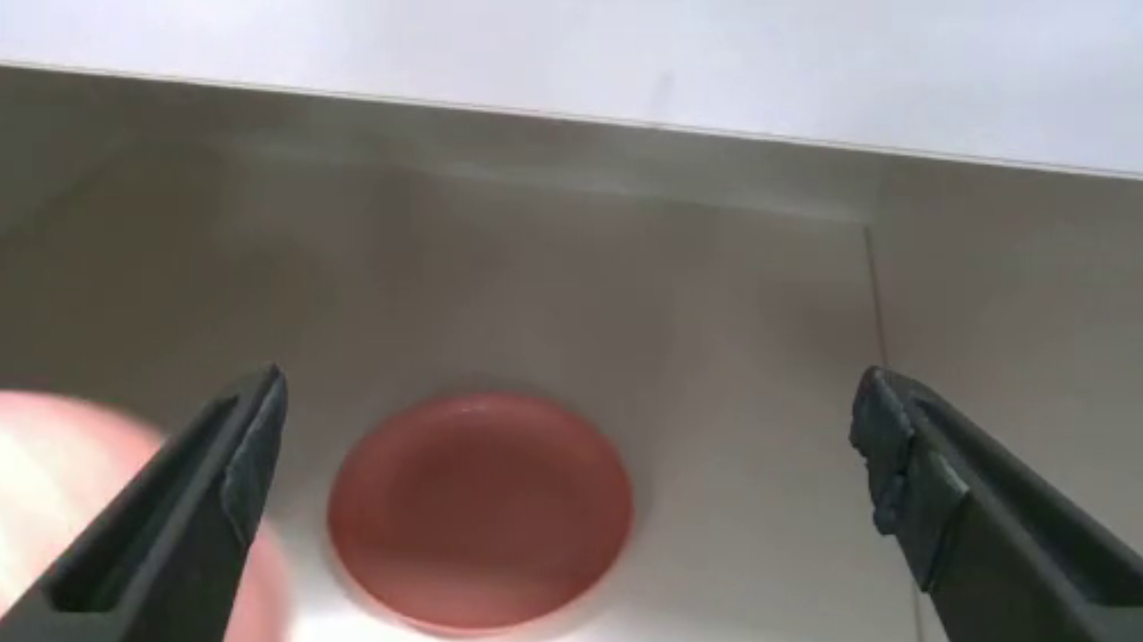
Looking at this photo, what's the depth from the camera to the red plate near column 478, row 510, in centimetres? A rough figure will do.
Roughly 40 cm.
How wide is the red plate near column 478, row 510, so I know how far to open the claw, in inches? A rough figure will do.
It measures about 6 in.
